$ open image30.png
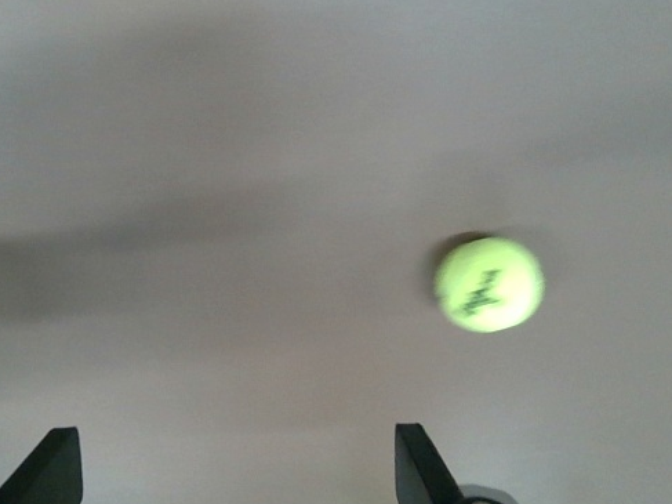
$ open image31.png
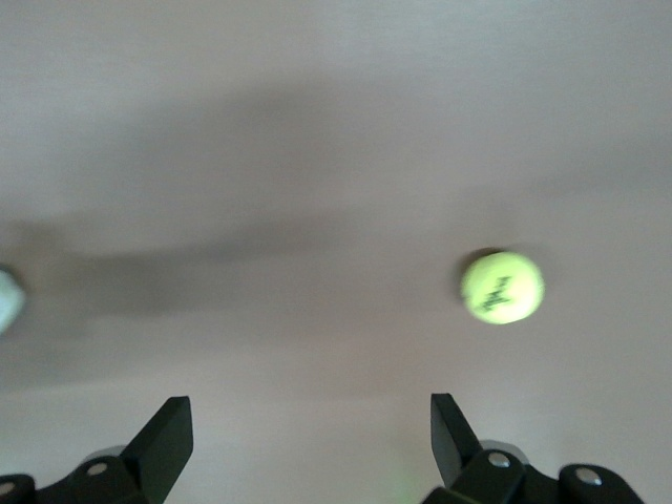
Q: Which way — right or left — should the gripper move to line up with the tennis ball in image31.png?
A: Right
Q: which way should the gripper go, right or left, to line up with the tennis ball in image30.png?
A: Right
